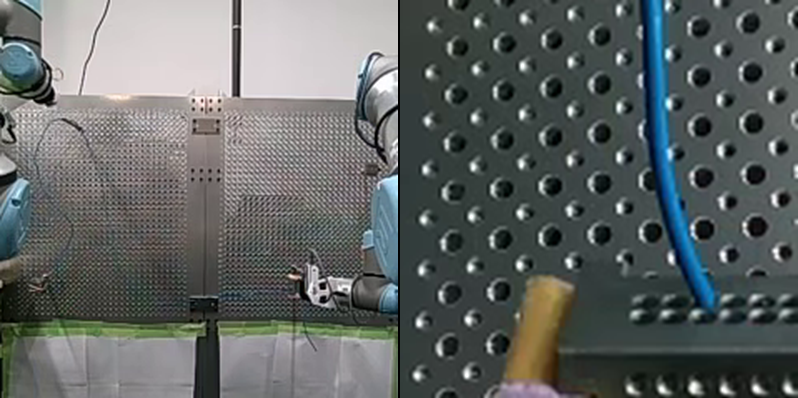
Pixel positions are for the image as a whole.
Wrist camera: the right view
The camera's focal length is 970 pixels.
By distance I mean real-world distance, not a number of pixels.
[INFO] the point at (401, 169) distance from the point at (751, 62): 146 millimeters
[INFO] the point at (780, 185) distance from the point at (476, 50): 137 millimeters
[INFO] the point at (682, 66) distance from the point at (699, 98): 15 millimeters
